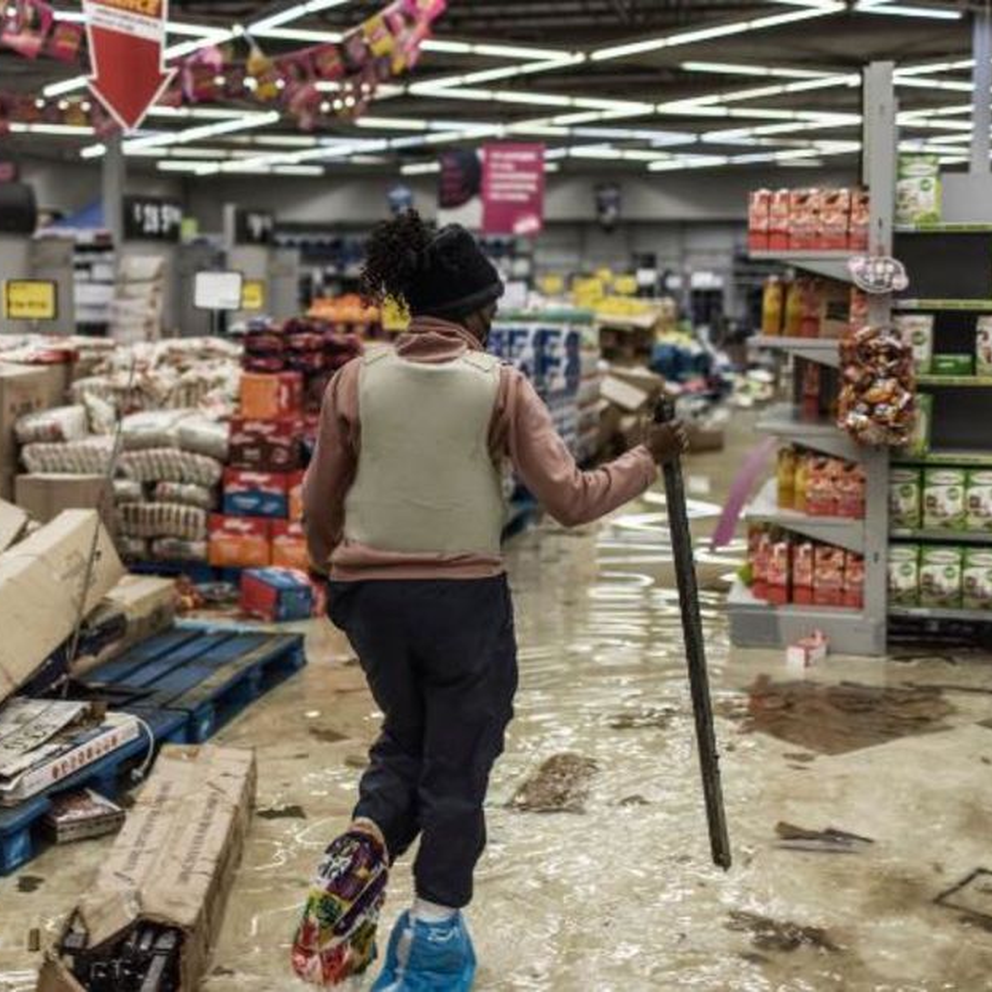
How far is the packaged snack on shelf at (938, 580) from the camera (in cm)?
650.0
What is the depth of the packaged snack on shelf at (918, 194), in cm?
631.2
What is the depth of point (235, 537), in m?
7.84
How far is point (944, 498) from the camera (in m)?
6.46
